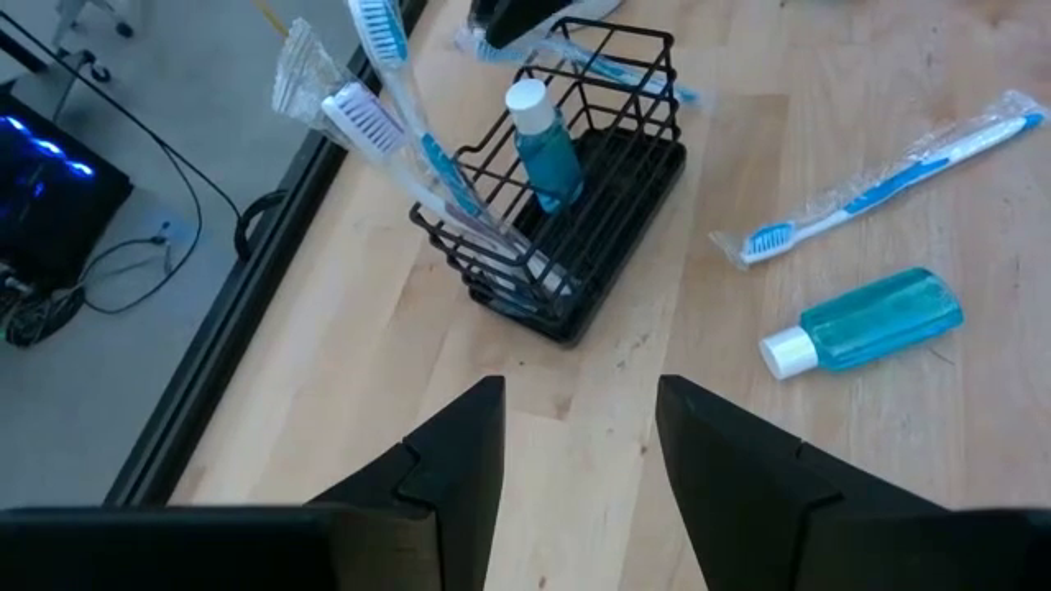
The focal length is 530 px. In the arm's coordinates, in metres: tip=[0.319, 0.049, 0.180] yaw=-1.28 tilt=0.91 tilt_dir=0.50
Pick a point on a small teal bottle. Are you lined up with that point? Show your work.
Small teal bottle: at (544, 145)
Where the gripper would land if it went straight down: (647, 521)
Offset right in the picture ≈ -0.031 m
Offset up in the picture ≈ 0.192 m
Picture right, in the arm's axes = (cos(yaw), sin(yaw)) = (cos(-1.28), sin(-1.28)) = (0.287, -0.958)
Picture up, in the arm's axes = (-sin(yaw), cos(yaw)) = (0.958, 0.287)
Move = offset right × picture right + offset up × picture up = -0.031 × (0.287, -0.958) + 0.192 × (0.958, 0.287) = (0.175, 0.085) m
Goal = tip + move = (0.319, 0.049) + (0.175, 0.085) = (0.494, 0.134) m
Length of the move = √(0.175² + 0.085²) = 0.195 m
Lined up (within 0.02 m)? 0.195 ≥ 0.02, so no
